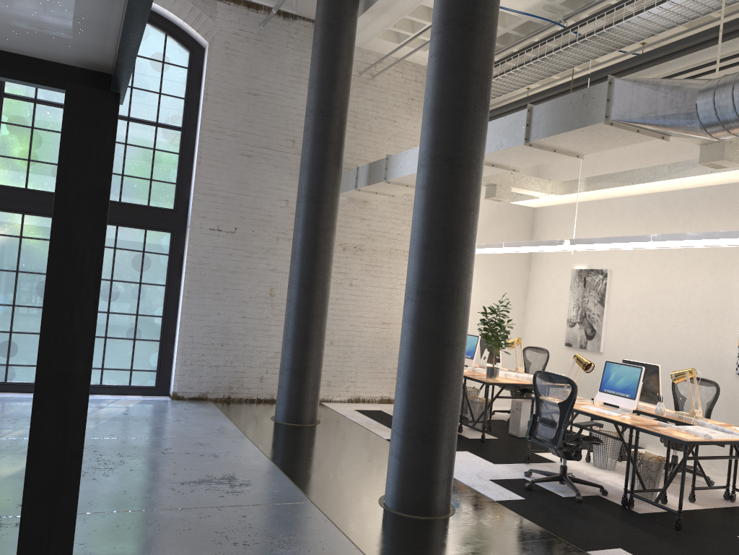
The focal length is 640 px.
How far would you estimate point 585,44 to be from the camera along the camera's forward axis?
7.06m

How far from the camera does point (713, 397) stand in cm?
688

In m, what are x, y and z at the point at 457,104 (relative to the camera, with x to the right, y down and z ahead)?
(0.67, -1.39, 4.88)

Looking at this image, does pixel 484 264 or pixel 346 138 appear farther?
pixel 484 264

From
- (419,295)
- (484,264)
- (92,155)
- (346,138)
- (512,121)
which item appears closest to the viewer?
(92,155)

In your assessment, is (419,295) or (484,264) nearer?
(419,295)

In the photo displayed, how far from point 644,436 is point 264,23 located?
7419mm

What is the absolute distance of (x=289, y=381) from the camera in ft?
25.2

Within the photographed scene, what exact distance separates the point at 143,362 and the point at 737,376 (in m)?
7.32

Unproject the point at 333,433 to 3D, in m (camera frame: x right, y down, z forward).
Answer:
(-0.41, 1.68, 7.36)

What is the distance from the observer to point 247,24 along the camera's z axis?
8671mm

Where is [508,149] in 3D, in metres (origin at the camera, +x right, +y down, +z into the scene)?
(1.21, -1.19, 5.57)

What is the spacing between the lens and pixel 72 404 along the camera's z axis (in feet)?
6.61

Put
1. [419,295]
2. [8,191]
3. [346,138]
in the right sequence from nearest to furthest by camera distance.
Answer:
[419,295] < [8,191] < [346,138]

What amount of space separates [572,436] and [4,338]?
6694 mm

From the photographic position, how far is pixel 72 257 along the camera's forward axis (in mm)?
2000

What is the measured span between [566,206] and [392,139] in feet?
9.71

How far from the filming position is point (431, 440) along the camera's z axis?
15.9 feet

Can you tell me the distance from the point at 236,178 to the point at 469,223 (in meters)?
4.65

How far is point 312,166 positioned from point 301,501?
13.7 feet

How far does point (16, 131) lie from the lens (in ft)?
25.8

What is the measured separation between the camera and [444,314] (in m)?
4.86

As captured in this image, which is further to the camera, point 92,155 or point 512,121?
point 512,121
